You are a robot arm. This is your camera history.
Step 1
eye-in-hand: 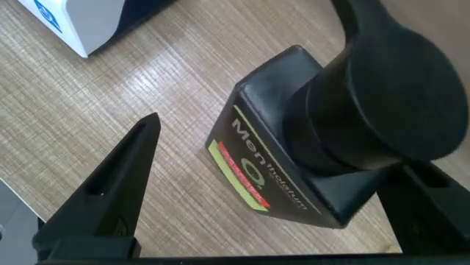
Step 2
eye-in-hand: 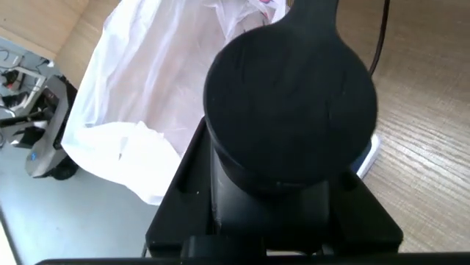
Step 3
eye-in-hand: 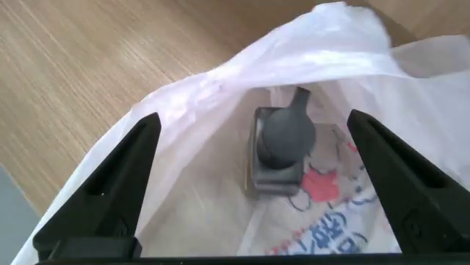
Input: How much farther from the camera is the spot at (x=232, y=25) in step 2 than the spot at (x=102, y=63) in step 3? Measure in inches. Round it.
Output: 6 inches
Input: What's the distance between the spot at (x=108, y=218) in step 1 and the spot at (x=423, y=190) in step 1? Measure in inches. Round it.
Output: 4 inches
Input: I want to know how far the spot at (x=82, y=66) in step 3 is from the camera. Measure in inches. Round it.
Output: 9 inches
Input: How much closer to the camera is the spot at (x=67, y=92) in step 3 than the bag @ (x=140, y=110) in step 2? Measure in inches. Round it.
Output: 7 inches
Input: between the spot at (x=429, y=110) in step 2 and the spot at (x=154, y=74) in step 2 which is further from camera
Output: the spot at (x=154, y=74) in step 2
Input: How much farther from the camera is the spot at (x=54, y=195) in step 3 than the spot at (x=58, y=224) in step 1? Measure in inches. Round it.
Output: 5 inches
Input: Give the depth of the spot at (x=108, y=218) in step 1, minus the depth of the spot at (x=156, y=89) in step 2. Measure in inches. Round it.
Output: -13 inches
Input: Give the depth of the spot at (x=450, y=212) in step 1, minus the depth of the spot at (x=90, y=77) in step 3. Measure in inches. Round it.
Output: -6 inches
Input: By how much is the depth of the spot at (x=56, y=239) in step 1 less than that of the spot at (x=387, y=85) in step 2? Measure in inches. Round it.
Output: 8 inches
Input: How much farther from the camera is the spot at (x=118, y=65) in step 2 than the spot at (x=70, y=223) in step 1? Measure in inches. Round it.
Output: 11 inches
